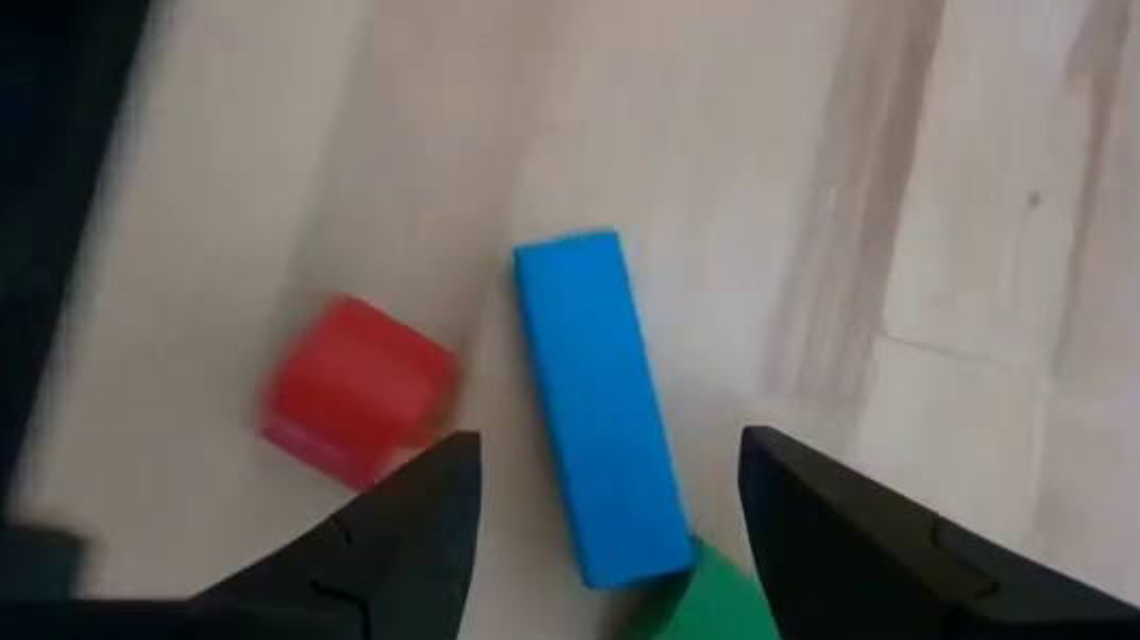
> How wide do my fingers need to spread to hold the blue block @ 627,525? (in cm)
I'd say 2.3 cm.
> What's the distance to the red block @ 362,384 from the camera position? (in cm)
13.7 cm or so.
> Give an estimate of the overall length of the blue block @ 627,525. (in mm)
Best guess, 72 mm.
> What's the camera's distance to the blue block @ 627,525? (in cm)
Approximately 14.3 cm.
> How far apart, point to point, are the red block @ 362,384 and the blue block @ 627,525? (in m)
0.061 m
